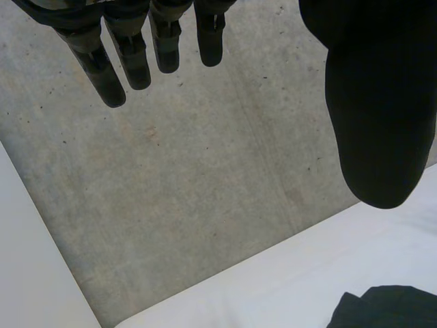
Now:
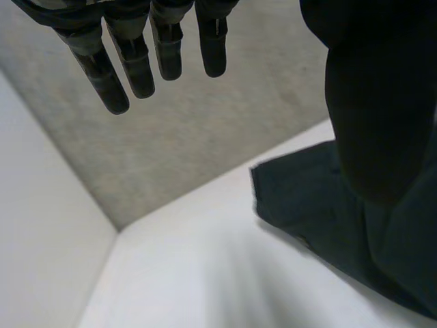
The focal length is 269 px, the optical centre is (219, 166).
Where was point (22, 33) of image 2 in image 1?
[39, 124]
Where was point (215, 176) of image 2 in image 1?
[216, 271]
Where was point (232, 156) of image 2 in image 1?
[235, 250]
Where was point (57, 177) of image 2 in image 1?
[48, 273]
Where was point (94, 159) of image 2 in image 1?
[90, 249]
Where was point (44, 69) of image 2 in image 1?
[54, 157]
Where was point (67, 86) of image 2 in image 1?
[74, 174]
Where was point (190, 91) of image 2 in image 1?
[197, 185]
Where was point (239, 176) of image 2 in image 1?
[243, 277]
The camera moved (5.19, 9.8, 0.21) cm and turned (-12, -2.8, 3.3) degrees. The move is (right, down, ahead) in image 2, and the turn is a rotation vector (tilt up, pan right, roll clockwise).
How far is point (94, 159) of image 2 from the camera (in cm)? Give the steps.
In image 1: (90, 249)
Lens distortion: small
Corrected for the turn = (90, 249) rotated by (12, 2.8, -3.3) degrees = (114, 196)
Shift in y = 196 - 159 = 37 px
Pixels from centre = 196 - 166 = 30 px
Depth = (focal length * move down - pixels from centre * move ahead) / shift = (269 * 9.8 - 30 * 0.21) / 37 = (2636.2 - 6.3) / 37 = 2629.9 / 37 = 71.1 cm
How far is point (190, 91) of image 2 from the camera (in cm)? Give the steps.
In image 1: (197, 185)
Lens distortion: small
Corrected for the turn = (197, 185) rotated by (12, 2.8, -3.3) degrees = (210, 129)
Shift in y = 129 - 91 = 38 px
Pixels from centre = 129 - 166 = -37 px
Depth = (focal length * move down - pixels from centre * move ahead) / shift = (269 * 9.8 - (-37) * 0.21) / 38 = (2636.2 - (-7.77)) / 38 = 2643.97 / 38 = 69.6 cm
